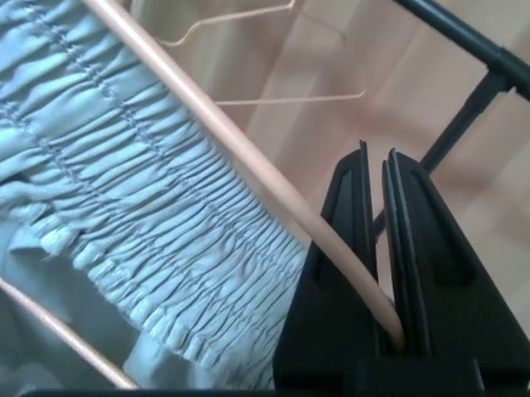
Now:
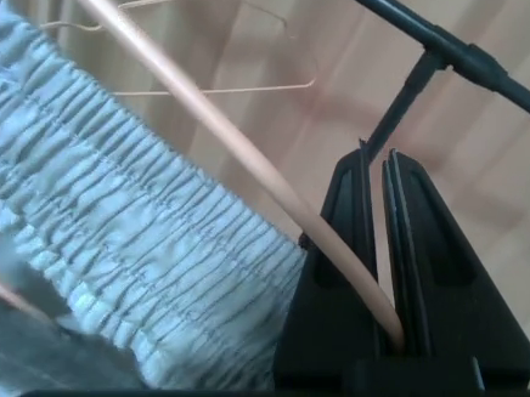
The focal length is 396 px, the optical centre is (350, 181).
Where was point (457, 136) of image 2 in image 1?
[506, 157]
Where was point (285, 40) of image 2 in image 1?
[338, 52]
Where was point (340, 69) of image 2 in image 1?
[392, 83]
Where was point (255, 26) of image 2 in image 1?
[311, 36]
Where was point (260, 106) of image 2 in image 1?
[309, 114]
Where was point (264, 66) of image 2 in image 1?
[316, 76]
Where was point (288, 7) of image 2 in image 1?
[345, 20]
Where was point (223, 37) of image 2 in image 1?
[278, 45]
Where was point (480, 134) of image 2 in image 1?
out of view
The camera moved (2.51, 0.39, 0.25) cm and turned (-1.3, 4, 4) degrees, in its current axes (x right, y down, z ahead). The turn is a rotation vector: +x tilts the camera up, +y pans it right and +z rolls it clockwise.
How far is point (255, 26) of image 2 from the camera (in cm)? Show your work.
Same point in image 1: (311, 36)
Lens distortion: small
Corrected for the turn = (311, 36) rotated by (1.3, -4, -4) degrees = (272, 28)
Parallax in x = 272 - 255 = 17 px
Pixels from centre = 272 - 350 = -78 px
Depth = (focal length × move right - pixels from centre × move ahead) / parallax = (396 × 2.51 - (-78) × 0.25) / 17 = (993.96 - (-19.5)) / 17 = 1013.46 / 17 = 59.6 cm
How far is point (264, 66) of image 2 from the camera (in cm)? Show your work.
Same point in image 1: (316, 76)
Lens distortion: small
Corrected for the turn = (316, 76) rotated by (1.3, -4, -4) degrees = (280, 69)
Parallax in x = 280 - 264 = 16 px
Pixels from centre = 280 - 350 = -70 px
Depth = (focal length × move right - pixels from centre × move ahead) / parallax = (396 × 2.51 - (-70) × 0.25) / 16 = (993.96 - (-17.5)) / 16 = 1011.46 / 16 = 63.2 cm
